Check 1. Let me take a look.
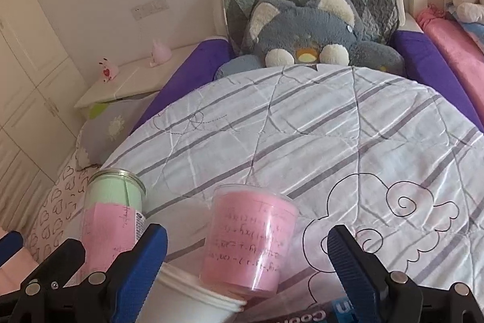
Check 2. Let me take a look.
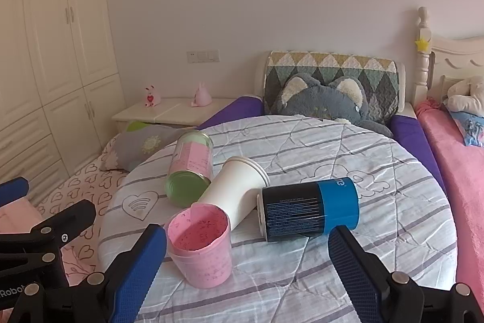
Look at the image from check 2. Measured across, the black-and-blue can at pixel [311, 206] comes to 6.2 cm.
